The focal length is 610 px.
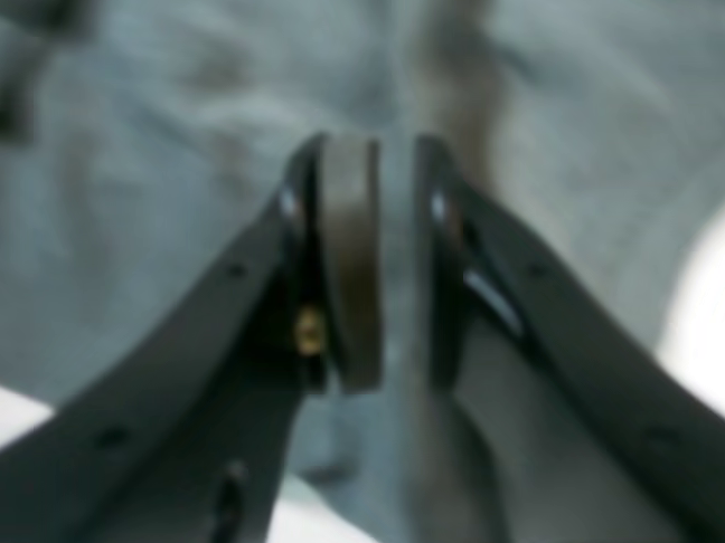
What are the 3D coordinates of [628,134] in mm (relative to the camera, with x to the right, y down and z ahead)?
(68, -35, 151)

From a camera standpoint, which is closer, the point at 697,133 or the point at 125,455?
the point at 125,455

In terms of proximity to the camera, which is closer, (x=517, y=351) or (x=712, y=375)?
(x=517, y=351)

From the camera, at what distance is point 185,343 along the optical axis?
0.071m

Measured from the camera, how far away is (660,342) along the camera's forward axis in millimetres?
160

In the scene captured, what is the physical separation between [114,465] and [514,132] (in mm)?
128

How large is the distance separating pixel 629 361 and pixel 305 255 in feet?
0.153

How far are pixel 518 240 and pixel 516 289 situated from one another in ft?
0.042

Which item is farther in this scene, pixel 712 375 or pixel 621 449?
pixel 712 375

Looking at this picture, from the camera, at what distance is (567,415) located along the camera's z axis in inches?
2.47

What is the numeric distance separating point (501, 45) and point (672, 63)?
0.146 feet

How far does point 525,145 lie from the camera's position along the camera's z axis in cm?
15.4

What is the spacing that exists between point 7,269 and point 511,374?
147mm

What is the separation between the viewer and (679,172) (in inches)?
6.04

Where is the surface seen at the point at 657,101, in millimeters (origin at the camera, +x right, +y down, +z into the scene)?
(76, -44, 151)

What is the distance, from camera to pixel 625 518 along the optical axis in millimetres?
55

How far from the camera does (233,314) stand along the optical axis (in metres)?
0.076

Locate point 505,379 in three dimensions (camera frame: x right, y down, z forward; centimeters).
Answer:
(1.8, 1.4, 7.9)

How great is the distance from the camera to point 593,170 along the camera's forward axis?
0.499 feet

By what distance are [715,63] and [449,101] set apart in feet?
0.232

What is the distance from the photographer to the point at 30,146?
169mm
